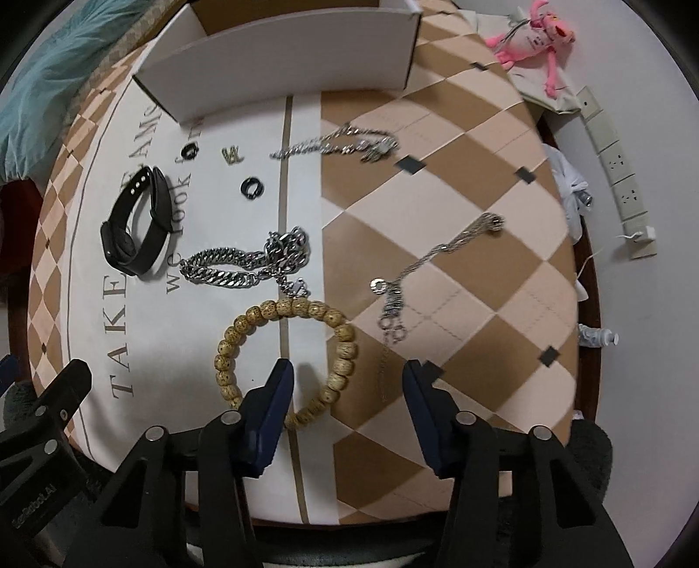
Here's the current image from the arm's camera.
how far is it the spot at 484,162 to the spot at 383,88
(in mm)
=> 89 mm.
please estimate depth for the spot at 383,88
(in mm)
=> 150 mm.
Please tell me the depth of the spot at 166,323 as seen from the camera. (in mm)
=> 143 mm.
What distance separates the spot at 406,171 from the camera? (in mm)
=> 145 mm.
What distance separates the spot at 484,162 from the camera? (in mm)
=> 144 mm.
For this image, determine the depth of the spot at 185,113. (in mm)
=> 144 mm.
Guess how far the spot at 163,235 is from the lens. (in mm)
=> 138 mm.
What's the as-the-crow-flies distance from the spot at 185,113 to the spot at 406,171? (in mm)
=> 174 mm.
